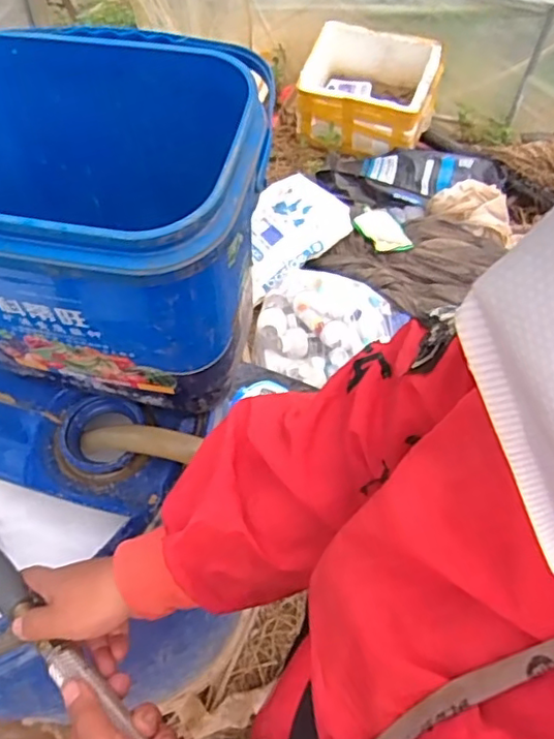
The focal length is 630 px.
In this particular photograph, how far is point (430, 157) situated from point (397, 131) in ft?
0.521

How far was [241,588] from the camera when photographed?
0.450 metres

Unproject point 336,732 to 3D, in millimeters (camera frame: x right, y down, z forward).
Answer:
(26, 163, 294)

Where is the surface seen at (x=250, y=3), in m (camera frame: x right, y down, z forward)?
(-0.113, -1.513, 2.521)

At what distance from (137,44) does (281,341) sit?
4.084 ft

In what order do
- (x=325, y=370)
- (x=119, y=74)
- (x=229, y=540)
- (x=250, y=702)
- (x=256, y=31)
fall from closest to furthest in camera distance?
(x=229, y=540) < (x=119, y=74) < (x=250, y=702) < (x=325, y=370) < (x=256, y=31)

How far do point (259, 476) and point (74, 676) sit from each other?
7.79 inches

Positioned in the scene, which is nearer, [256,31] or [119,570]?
[119,570]

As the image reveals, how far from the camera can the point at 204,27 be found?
2354mm

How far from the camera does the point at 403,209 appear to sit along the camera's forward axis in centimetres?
217.1

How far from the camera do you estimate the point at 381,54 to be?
2482 mm

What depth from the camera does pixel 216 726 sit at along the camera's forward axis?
1.242 metres

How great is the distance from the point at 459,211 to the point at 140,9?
1.254m

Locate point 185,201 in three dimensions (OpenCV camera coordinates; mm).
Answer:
(-89, -163, 590)

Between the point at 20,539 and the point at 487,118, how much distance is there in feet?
8.614

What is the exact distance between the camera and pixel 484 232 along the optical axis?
2.088 meters

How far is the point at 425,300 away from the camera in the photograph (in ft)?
6.171

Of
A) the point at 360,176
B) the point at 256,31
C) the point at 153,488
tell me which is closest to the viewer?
the point at 153,488

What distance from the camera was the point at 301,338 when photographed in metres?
1.699

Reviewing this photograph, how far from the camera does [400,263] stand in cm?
196.2

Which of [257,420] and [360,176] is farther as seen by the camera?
[360,176]

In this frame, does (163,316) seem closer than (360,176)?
Yes

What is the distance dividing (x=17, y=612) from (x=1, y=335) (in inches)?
9.15
